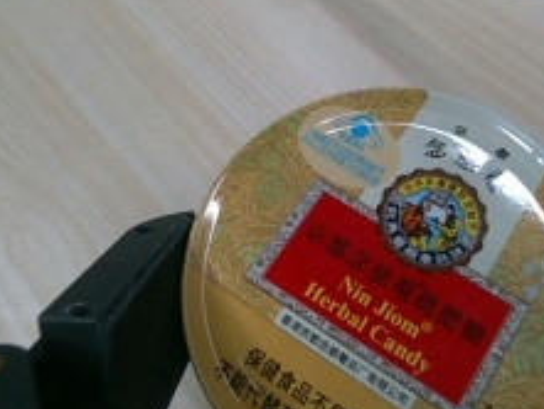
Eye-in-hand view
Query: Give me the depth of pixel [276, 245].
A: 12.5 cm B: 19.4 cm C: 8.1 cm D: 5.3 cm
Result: C
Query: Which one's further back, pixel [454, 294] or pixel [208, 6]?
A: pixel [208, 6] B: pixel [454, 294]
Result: A
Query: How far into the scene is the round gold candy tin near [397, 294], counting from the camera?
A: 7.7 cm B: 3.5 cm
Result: A
